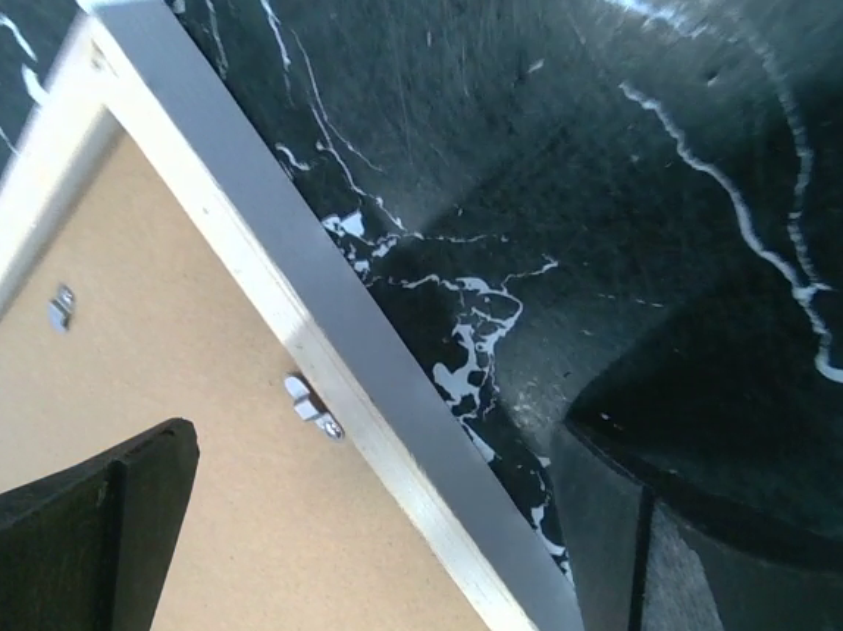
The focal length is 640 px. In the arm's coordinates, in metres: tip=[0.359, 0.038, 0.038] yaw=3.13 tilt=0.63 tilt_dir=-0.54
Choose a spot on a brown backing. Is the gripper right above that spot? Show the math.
Brown backing: at (313, 612)
Spot straight below the gripper: (395, 409)
Error right in the image ≈ -0.041 m
Error up in the image ≈ -0.117 m
Image right, in the arm's axes = (cos(yaw), sin(yaw)) = (cos(3.13), sin(3.13)) = (-1.000, 0.012)
Image up, in the arm's axes = (-sin(yaw), cos(yaw)) = (-0.012, -1.000)
Move = error right × image right + error up × image up = -0.041 × (-1.000, 0.012) + (-0.117) × (-0.012, -1.000) = (0.042, 0.117) m
Goal = tip + move = (0.359, 0.038) + (0.042, 0.117) = (0.401, 0.155) m
Length of the move = √(0.042² + 0.117²) = 0.124 m
Lined up (within 0.02 m)? 0.124 ≥ 0.02, so no
